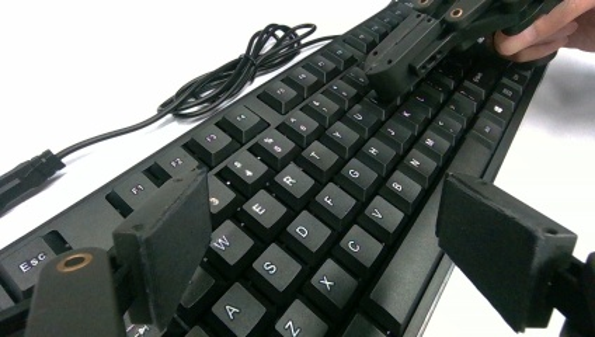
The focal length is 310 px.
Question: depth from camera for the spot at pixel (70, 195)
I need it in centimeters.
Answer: 13.6

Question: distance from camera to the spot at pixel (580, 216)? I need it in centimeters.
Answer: 16.9

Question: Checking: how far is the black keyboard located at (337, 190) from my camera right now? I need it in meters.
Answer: 0.133

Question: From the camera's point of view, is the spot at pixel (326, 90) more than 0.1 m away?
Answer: yes

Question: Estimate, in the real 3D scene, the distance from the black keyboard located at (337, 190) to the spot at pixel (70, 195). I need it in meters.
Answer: 0.120

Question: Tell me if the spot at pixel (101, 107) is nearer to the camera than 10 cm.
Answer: no

